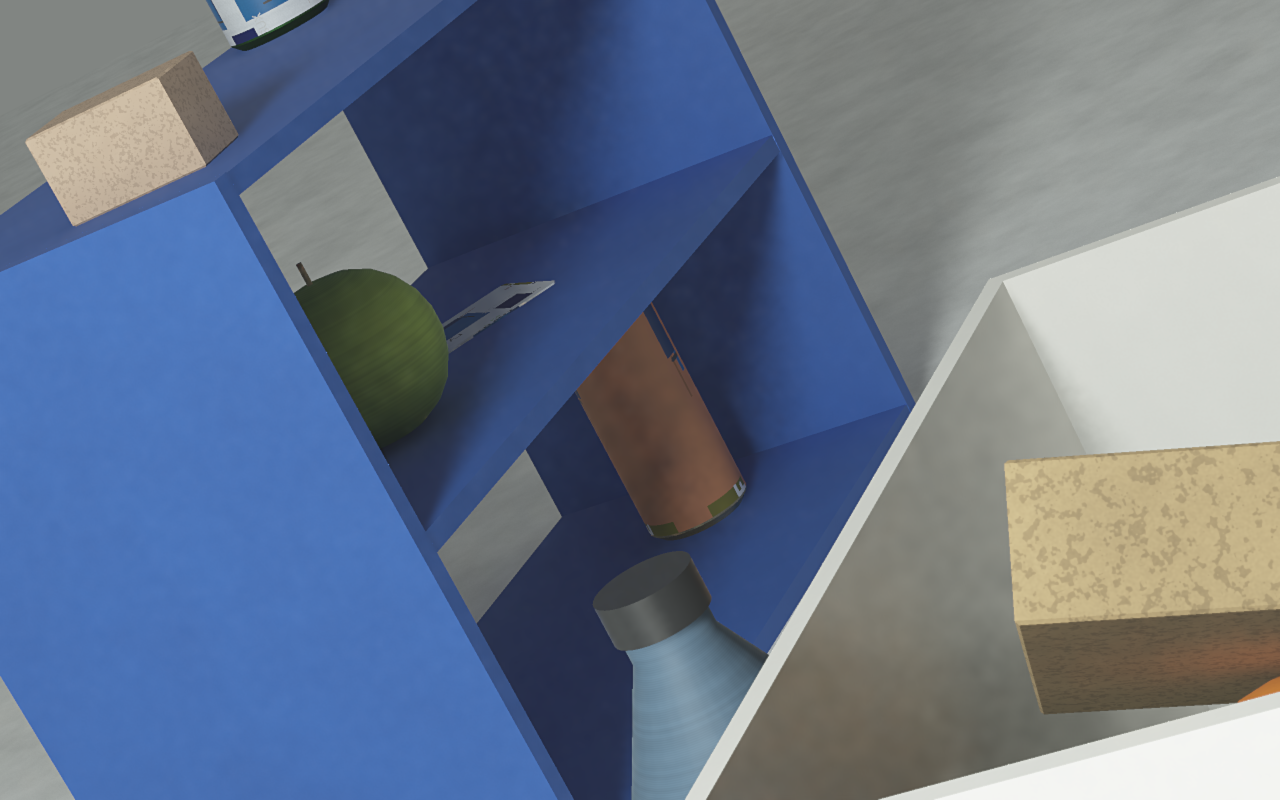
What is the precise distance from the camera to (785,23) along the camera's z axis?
2630mm

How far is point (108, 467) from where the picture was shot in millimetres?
1139

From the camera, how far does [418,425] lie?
124.9cm

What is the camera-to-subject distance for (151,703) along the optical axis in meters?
1.184

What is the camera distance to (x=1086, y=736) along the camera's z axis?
0.789 metres

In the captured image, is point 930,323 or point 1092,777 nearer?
point 1092,777

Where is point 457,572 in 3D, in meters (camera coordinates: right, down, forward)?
(-0.098, 0.093, 1.622)

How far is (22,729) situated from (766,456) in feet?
1.665

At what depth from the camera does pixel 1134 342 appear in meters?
0.831

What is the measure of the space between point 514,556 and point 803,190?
0.897 ft

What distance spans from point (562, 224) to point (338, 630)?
0.404 m

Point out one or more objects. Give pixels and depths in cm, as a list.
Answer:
- box [132,139]: 111.5 cm

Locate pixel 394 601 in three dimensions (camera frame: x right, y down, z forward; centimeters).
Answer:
(-9.1, 7.5, 111.9)

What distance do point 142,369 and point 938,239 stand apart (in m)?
0.750

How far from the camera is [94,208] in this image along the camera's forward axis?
3.704 feet

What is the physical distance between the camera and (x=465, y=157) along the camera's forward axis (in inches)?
59.65

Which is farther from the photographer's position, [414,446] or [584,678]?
[584,678]
